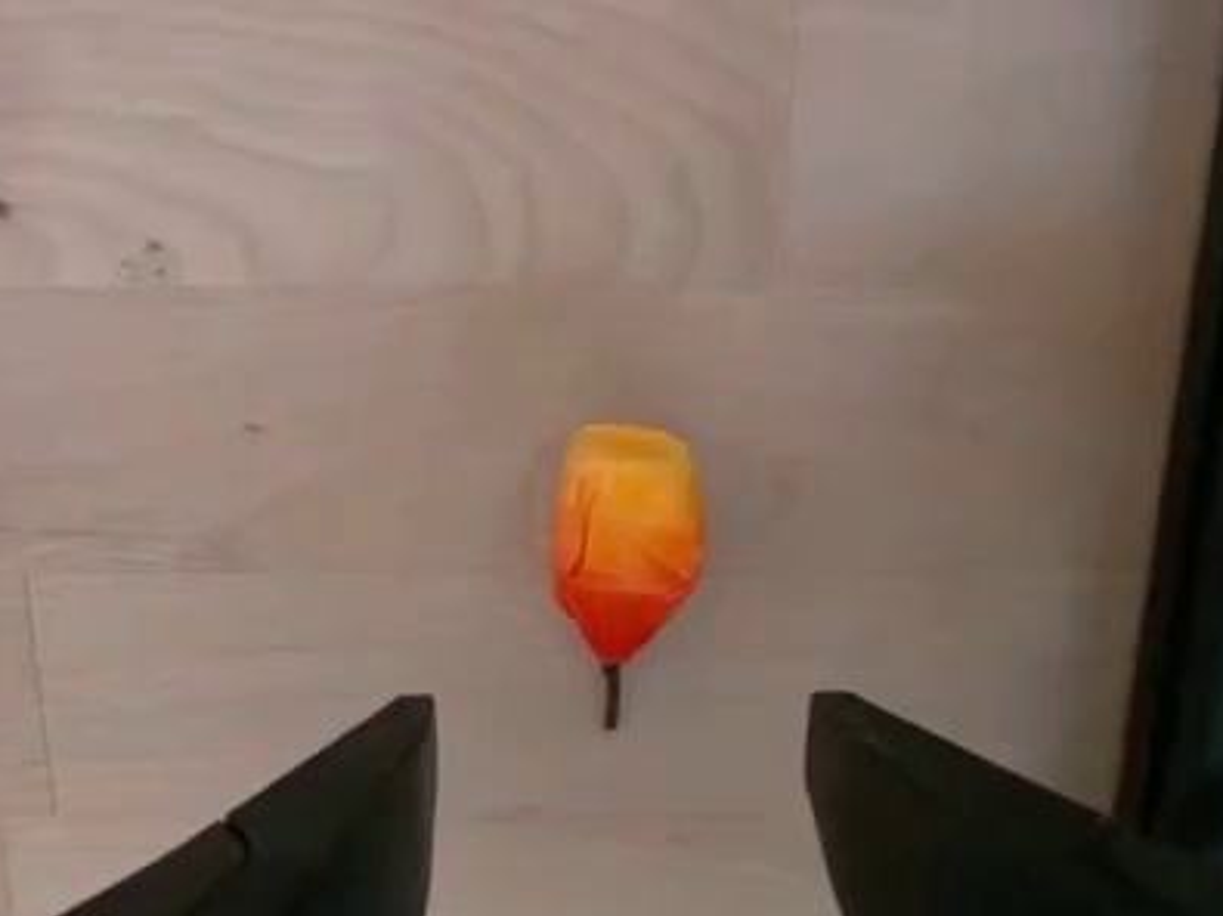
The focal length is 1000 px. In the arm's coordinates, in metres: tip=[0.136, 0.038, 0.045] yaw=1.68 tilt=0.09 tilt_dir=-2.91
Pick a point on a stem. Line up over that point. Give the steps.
Stem: at (611, 700)
Going straight down, the gripper lands at: (596, 613)
Error right in the picture: about 0.004 m
Error up in the picture: about -0.022 m
Picture right, in the arm's axes = (cos(yaw), sin(yaw)) = (cos(1.68), sin(1.68)) = (-0.109, 0.994)
Picture up, in the arm's axes = (-sin(yaw), cos(yaw)) = (-0.994, -0.109)
Move = error right * picture right + error up * picture up = 0.004 * (-0.109, 0.994) + (-0.022) * (-0.994, -0.109) = (0.021, 0.006) m
Target = tip + move = (0.136, 0.038) + (0.021, 0.006) = (0.157, 0.044) m
Length of the move = sqrt(0.021^2 + 0.006^2) = 0.022 m
Already lined up (within 0.02 m)? 0.022 >= 0.02, so no
